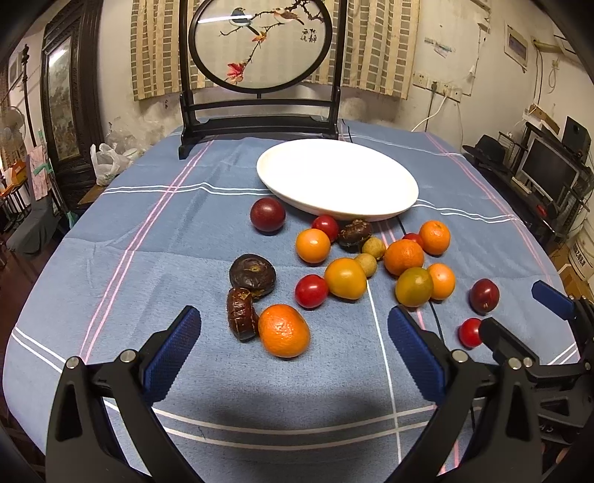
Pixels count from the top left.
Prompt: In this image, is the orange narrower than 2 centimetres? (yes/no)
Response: no

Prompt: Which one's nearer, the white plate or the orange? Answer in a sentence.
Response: Comparing how far the white plate and the orange are from the camera, the nearer is the orange.

